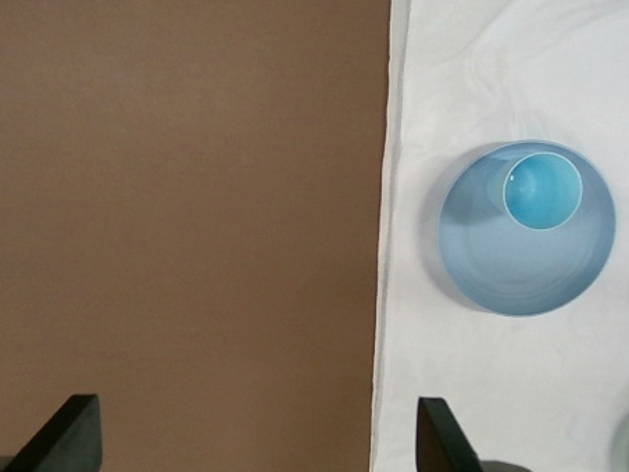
Prompt: Moving sideways, through which edge could the blue plate @ x=517, y=271 leave the frame only after the longer trip: right or left?
Response: left

Prompt: If the photo were rotated a quarter turn counterclockwise, would the blue plate @ x=517, y=271 end up nearer the top or bottom?
Response: top

Prompt: To drag the cup toward the middle of the image, which side of it do you hold, right or left?
Response: left

